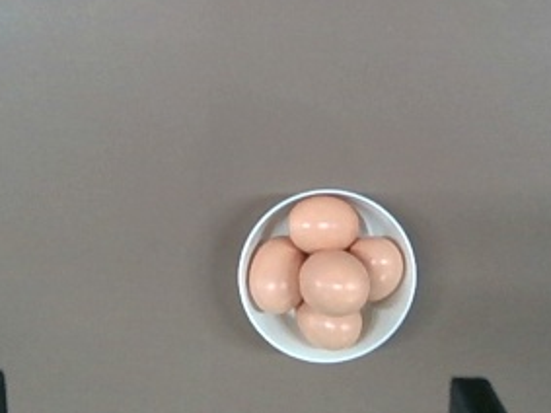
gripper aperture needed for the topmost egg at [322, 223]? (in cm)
Approx. 4.8 centimetres
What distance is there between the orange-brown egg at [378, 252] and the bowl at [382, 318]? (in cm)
Approx. 5.0 centimetres
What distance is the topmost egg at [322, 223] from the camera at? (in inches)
Approx. 19.7 inches
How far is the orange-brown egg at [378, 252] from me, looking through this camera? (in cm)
Approx. 50.8 centimetres
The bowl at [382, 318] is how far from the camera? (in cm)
Approx. 52.1 centimetres
